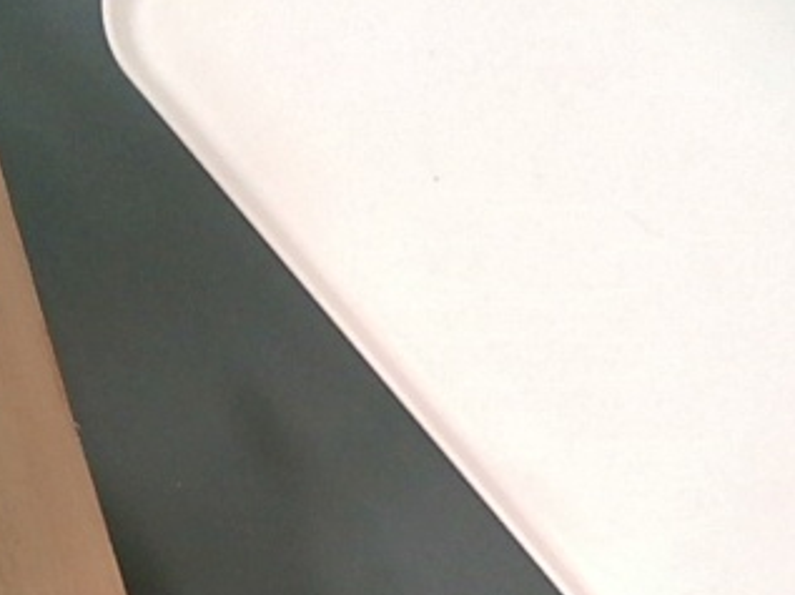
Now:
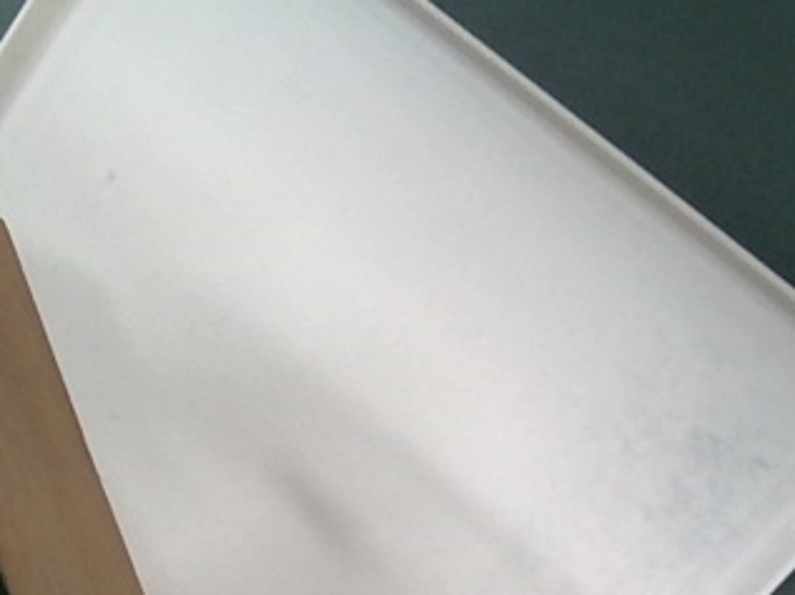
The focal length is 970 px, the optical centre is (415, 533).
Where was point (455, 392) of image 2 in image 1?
out of view
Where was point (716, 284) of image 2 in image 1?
out of view
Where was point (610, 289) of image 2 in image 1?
out of view
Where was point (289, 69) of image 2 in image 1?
out of view
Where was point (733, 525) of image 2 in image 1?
out of view
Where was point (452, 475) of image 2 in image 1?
out of view
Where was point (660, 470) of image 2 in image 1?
out of view
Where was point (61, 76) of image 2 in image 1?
out of view
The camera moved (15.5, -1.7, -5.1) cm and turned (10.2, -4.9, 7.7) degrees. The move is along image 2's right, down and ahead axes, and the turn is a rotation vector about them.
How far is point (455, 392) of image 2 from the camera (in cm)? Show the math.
Match in image 1: out of view, so can't triangulate
Depth by eye: about 37.7 cm
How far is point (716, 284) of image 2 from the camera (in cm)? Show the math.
Match in image 1: out of view, so can't triangulate
Depth by eye: about 35.0 cm
